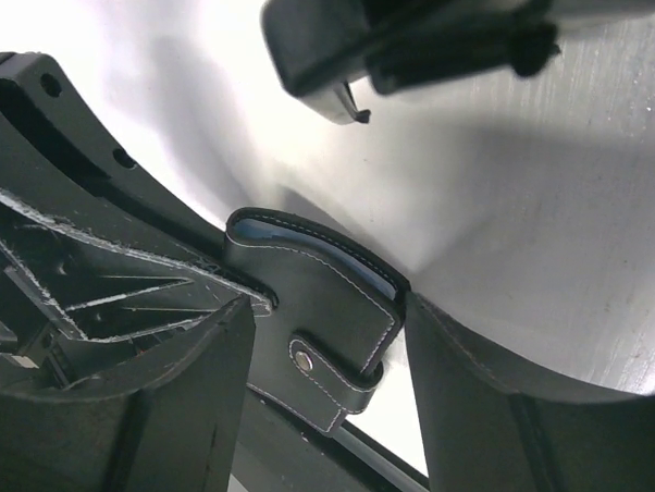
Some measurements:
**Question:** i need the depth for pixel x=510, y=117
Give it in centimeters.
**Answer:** around 10.6 centimeters

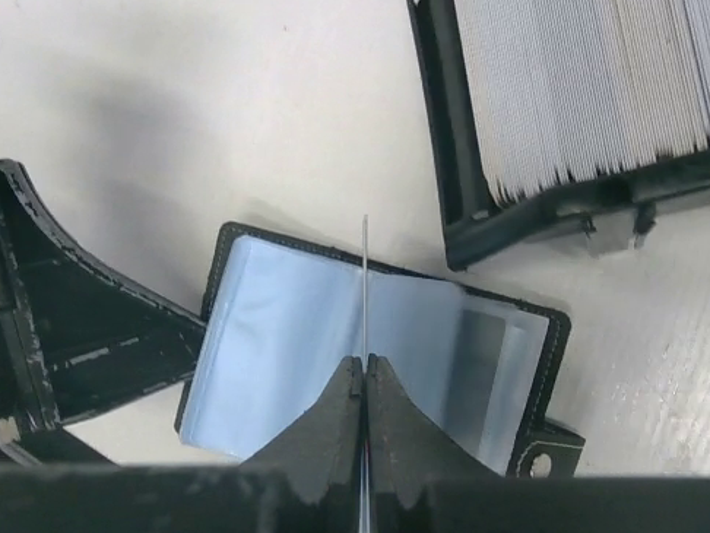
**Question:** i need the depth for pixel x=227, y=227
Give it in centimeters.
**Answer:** around 27.7 centimeters

